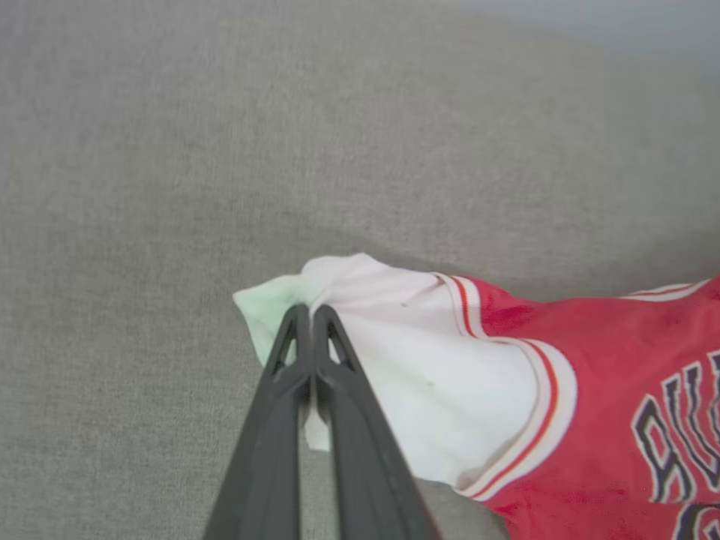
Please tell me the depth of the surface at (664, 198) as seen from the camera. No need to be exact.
It's roughly 0.28 m from the lens.
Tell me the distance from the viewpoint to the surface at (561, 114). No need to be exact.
I'd estimate 0.28 m.
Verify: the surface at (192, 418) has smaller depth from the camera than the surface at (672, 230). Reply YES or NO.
YES
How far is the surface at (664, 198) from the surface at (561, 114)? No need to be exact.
They're about 0.10 m apart.
